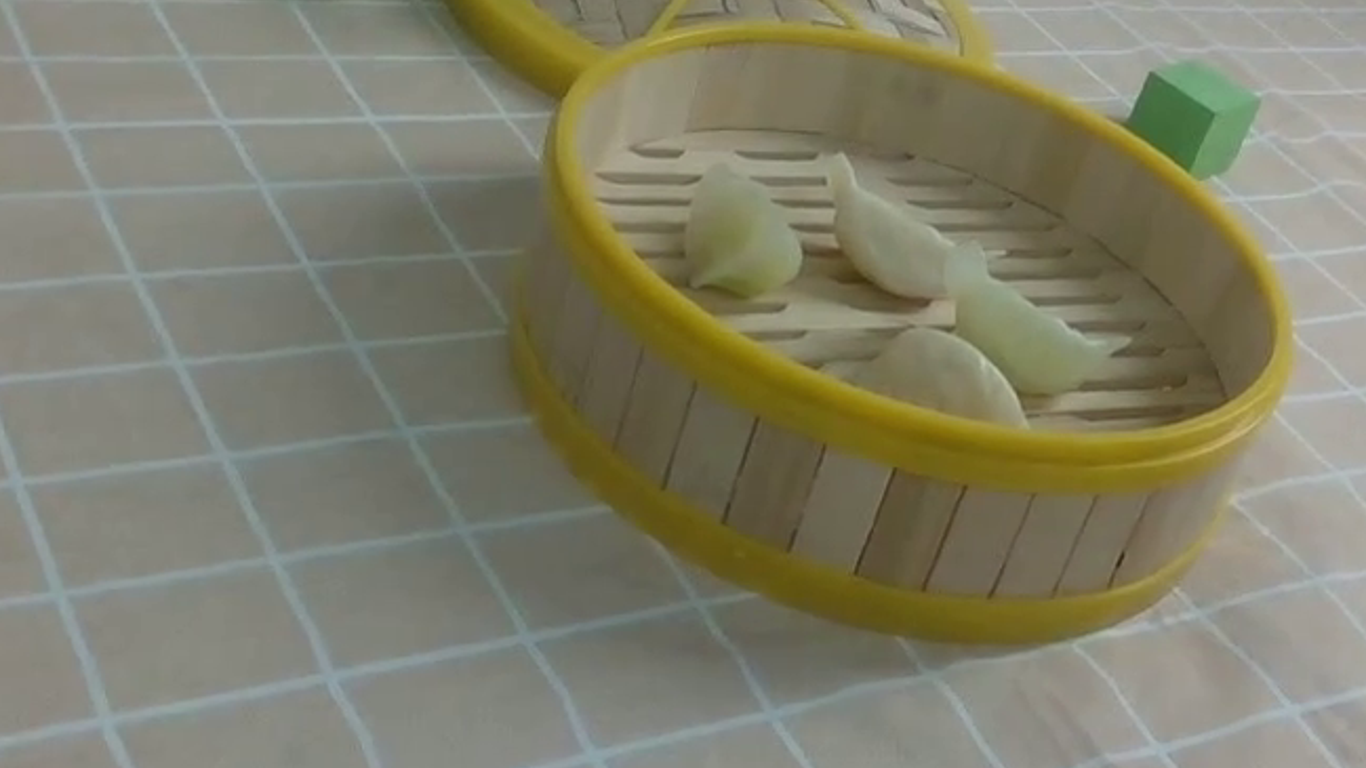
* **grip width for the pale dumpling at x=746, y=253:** 3 cm
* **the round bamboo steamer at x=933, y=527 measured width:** 20 cm
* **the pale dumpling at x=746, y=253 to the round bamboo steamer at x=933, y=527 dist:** 11 cm
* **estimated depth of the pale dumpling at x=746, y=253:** 54 cm
